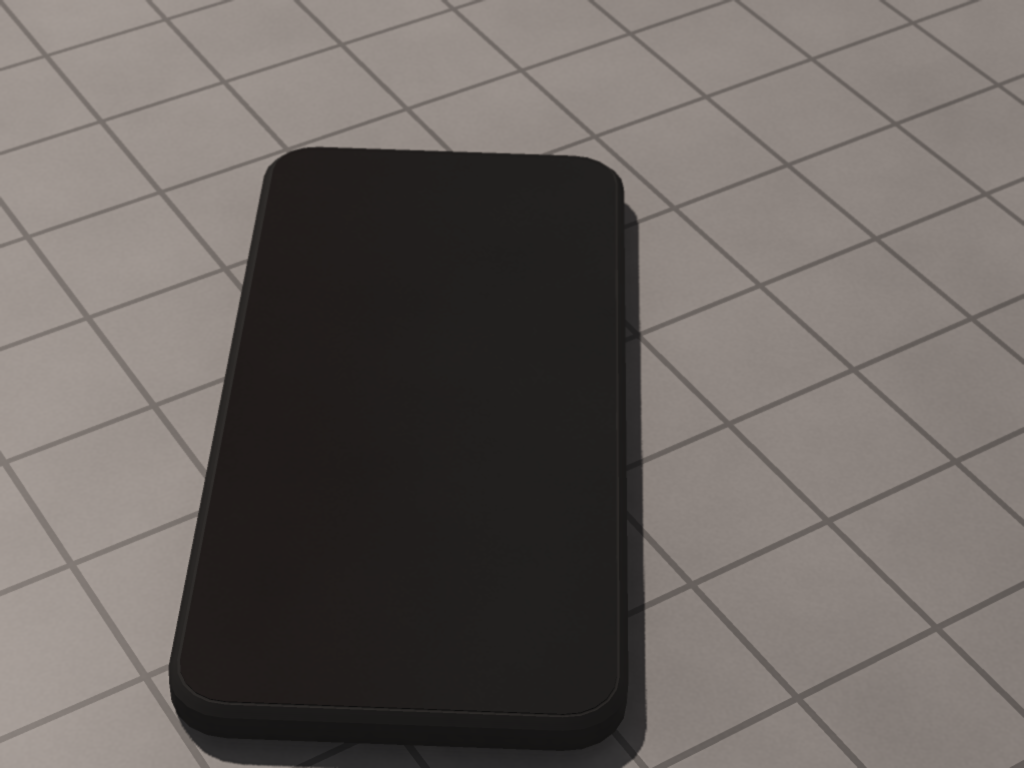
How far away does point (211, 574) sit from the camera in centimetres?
37.3

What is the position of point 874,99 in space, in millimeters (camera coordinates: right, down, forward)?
(81, -63, 496)

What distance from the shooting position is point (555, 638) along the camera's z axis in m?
0.364

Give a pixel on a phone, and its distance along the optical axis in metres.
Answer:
[418,460], 0.395 metres

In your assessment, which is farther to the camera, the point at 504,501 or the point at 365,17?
the point at 365,17

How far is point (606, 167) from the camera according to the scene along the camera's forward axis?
1.514 ft

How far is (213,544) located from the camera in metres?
0.378

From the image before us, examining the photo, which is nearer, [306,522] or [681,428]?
[306,522]

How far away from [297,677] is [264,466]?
4.9cm

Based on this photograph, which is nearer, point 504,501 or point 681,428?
point 504,501

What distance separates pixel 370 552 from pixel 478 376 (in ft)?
0.160

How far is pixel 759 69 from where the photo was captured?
504 mm

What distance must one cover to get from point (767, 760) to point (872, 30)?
21.9cm

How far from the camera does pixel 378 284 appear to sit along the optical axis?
431mm

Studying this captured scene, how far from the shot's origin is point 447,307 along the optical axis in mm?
427

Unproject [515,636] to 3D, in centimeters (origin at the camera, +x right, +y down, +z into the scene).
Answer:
(0.1, 4.1, 36.4)

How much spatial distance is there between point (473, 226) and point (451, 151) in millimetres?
26

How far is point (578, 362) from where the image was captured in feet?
1.363
